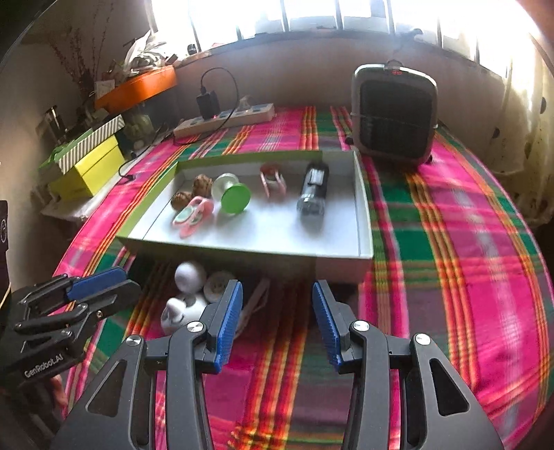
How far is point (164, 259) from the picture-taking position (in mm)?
187

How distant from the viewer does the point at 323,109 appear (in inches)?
17.70

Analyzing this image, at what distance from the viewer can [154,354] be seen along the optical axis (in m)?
0.062

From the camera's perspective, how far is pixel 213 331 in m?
0.076

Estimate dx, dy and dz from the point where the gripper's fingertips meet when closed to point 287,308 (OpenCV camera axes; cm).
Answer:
(0.8, 1.9, 2.0)

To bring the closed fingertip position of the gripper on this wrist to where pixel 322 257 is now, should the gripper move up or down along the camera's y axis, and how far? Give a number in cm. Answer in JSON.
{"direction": "up", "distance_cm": 2.0}

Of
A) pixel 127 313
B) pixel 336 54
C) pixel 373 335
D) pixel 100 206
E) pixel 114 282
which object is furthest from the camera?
pixel 336 54

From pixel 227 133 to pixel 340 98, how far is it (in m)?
0.315

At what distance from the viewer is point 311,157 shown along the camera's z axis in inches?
9.13

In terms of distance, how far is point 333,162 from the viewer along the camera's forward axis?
229 mm

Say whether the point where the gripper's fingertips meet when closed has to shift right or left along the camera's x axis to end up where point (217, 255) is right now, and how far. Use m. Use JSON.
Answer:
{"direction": "left", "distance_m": 0.043}

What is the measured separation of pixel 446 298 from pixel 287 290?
0.435ft

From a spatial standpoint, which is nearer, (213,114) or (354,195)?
(354,195)

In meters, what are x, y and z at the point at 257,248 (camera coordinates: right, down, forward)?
(-0.016, 0.014, 0.189)

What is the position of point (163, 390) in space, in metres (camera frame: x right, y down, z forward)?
(-0.084, 0.119, 0.110)

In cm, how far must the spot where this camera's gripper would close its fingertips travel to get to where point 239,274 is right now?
4.5

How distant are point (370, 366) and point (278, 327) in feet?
0.305

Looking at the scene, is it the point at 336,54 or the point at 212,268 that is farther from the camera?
the point at 336,54

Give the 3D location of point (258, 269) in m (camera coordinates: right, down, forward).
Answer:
(-0.012, 0.027, 0.152)

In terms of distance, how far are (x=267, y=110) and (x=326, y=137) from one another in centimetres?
17.2

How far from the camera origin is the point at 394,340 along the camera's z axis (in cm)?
6.9

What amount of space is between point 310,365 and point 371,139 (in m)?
0.263

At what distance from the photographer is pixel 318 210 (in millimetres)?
195

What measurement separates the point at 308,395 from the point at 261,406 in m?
0.031

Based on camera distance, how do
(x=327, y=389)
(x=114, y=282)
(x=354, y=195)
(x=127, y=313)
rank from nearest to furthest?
(x=327, y=389) → (x=114, y=282) → (x=127, y=313) → (x=354, y=195)

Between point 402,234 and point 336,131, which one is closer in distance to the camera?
point 402,234

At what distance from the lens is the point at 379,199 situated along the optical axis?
0.209 metres
